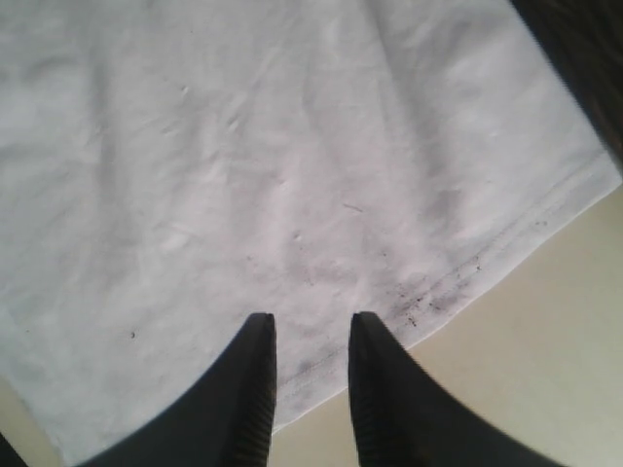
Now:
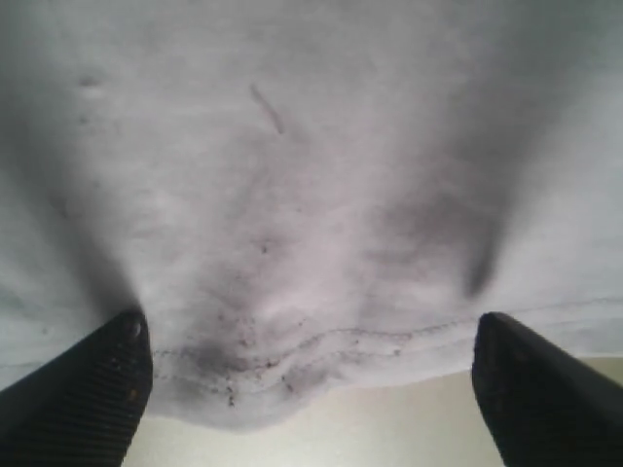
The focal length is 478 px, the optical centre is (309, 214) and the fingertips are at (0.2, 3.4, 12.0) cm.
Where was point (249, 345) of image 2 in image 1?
[405, 295]
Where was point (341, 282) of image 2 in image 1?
[430, 253]
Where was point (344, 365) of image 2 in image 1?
[462, 290]
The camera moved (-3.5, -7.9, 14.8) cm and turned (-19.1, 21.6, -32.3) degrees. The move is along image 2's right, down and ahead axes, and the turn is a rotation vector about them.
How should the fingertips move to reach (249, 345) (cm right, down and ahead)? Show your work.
Same point in image 1: (405, 295)
Lens distortion: small
Without the rotation = (405, 295) rotated by (19.1, -21.6, 32.3) degrees = (217, 129)
Parallax in y = 129 - 345 = -216 px
Pixels from centre = 129 - 214 = -85 px
Depth = (focal length * move down - pixels from centre * move ahead) / parallax = (478 * (-7.9) - (-85) * 14.8) / (-216) = (-3776.2 - (-1258)) / (-216) = -2518.2 / (-216) = 11.7 cm
Right of the camera = (x - centre x) * depth / focal length = (249 - 309) * 11.7 / 478 = -1.5 cm
Down from the camera = (y - centre y) * depth / focal length = (345 - 214) * 11.7 / 478 = 3.2 cm
Offset = (right, down, depth) - fingertips = (-1.5, 3.2, 11.7) - (0.2, 3.4, 12.0) = (-1.7, -0.2, -0.3) cm
Would closing now pinch that exact spot? yes
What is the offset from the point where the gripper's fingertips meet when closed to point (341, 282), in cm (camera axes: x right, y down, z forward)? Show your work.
Same point in image 1: (430, 253)
Lens distortion: small
Without the rotation = (430, 253) rotated by (19.1, -21.6, 32.3) degrees = (261, 107)
Parallax in y = 107 - 282 = -175 px
Pixels from centre = 107 - 214 = -107 px
Depth = (focal length * move down - pixels from centre * move ahead) / parallax = (478 * (-7.9) - (-107) * 14.8) / (-175) = (-3776.2 - (-1583.6)) / (-175) = -2192.6 / (-175) = 12.5 cm
Right of the camera = (x - centre x) * depth / focal length = (341 - 309) * 12.5 / 478 = 0.8 cm
Down from the camera = (y - centre y) * depth / focal length = (282 - 214) * 12.5 / 478 = 1.8 cm
Offset = (right, down, depth) - fingertips = (0.8, 1.8, 12.5) - (0.2, 3.4, 12.0) = (0.6, -1.6, 0.5) cm
Would closing now pinch that exact spot? maybe
